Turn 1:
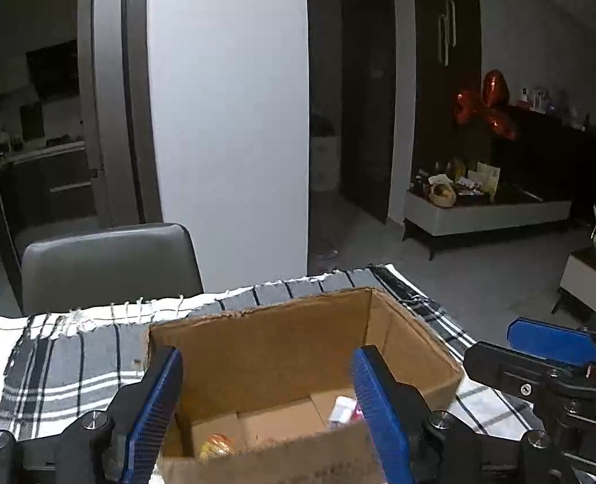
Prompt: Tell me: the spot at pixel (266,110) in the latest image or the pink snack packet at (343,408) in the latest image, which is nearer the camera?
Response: It's the pink snack packet at (343,408) in the latest image.

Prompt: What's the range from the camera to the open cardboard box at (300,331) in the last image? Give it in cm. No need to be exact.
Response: Estimated at 35 centimeters.

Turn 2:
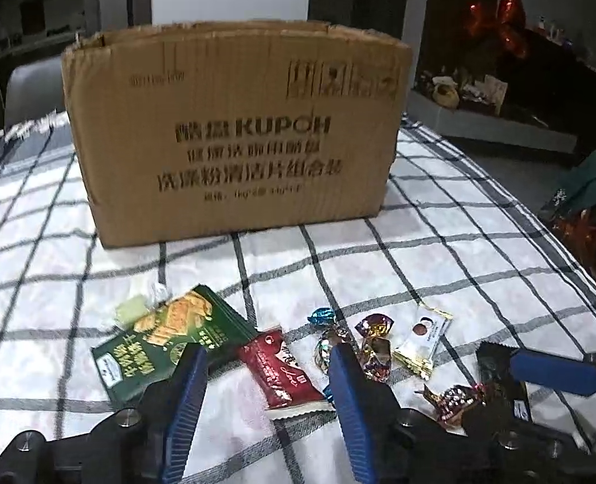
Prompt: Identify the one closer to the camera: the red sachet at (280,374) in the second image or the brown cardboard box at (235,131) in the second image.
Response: The red sachet, by the look of it.

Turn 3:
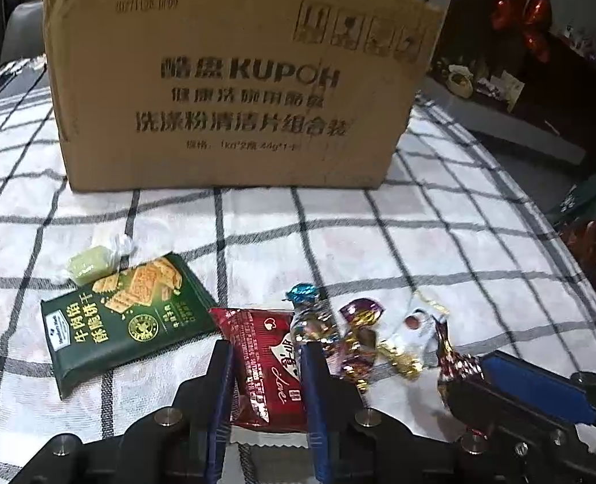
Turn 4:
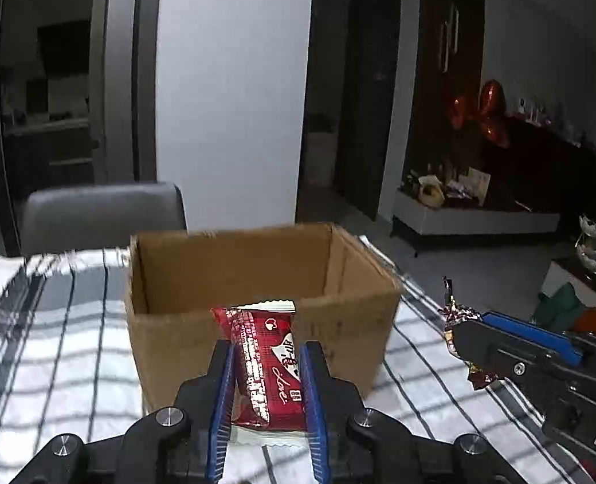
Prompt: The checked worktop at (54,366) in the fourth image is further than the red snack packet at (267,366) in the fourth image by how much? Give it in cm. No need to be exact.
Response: by 22 centimeters

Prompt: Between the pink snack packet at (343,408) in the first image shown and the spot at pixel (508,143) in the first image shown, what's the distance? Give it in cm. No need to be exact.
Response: About 295 centimeters, straight-line.

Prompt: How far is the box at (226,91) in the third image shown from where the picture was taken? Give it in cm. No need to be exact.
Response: 19 centimeters or so.

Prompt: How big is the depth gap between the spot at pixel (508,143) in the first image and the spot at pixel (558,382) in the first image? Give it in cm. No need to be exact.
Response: 242 centimeters more distance.

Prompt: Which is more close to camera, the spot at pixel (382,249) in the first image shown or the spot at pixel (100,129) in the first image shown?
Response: the spot at pixel (100,129) in the first image shown

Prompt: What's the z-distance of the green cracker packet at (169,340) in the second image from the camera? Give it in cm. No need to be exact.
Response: 17 centimeters, roughly.

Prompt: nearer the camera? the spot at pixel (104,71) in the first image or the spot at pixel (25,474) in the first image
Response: The spot at pixel (25,474) in the first image, it seems.

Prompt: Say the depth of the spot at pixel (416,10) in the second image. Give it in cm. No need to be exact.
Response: Roughly 207 centimeters.

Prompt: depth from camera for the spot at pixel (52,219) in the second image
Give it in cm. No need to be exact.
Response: It's 27 centimeters away.

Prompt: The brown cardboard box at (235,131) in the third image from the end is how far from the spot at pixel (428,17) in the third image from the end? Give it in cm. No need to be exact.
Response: Roughly 254 centimeters in a straight line.

